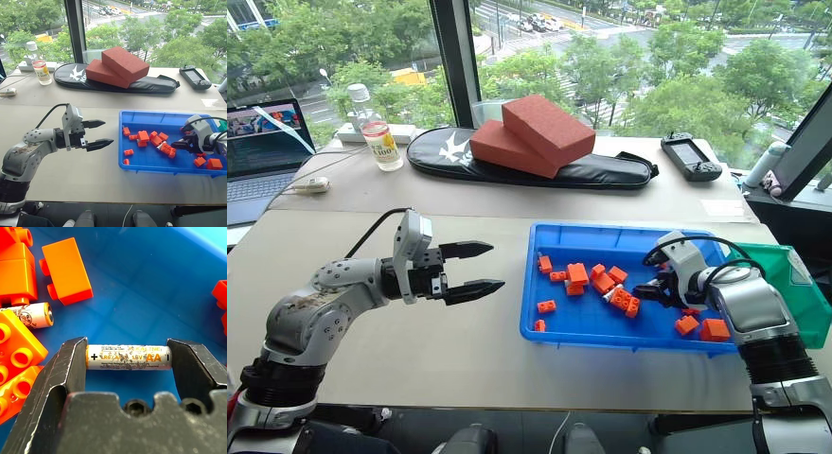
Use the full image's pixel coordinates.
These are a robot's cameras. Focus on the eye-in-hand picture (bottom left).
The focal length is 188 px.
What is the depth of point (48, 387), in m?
0.064
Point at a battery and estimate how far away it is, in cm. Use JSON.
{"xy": [130, 357], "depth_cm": 10.4}
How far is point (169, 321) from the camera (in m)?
0.119
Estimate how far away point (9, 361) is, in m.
0.092
